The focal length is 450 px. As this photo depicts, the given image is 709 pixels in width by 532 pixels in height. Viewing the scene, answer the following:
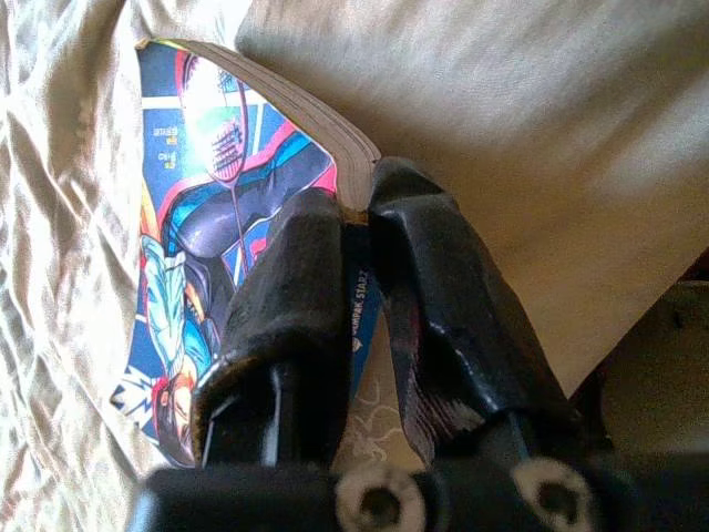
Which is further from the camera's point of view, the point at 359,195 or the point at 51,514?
the point at 51,514

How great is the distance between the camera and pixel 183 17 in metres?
0.19

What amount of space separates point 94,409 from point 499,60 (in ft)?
1.02

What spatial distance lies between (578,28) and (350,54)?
65 millimetres

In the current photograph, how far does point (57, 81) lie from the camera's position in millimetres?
262

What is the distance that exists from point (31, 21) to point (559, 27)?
0.32m

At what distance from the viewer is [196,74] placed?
167 millimetres

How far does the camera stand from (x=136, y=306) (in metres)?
0.24

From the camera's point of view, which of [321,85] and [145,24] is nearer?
[321,85]

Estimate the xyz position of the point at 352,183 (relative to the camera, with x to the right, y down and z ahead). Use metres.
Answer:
(0.000, -0.018, 0.101)

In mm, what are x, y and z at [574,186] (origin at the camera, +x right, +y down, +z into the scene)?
(58, -20, 113)

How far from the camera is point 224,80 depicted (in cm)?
15.5

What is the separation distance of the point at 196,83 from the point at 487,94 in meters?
0.11

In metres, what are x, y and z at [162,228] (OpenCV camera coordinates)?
(-0.087, -0.016, 0.203)

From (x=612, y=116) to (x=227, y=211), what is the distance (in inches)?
4.88

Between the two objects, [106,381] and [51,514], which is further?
[51,514]

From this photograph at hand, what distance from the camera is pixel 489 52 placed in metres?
0.11

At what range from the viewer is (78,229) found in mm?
267

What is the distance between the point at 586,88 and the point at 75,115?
263 millimetres

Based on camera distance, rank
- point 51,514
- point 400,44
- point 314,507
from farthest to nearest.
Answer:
point 51,514
point 400,44
point 314,507

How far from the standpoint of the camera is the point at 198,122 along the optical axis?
6.67 inches

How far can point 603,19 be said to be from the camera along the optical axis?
9.6 cm

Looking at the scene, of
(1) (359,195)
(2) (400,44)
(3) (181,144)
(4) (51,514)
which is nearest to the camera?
(1) (359,195)
